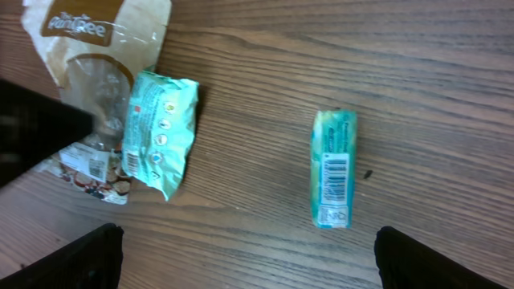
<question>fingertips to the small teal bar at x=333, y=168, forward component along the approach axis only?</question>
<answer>0.068 metres</answer>
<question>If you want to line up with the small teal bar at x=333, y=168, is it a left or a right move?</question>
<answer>right</answer>
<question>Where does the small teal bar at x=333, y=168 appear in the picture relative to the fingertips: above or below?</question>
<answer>above</answer>
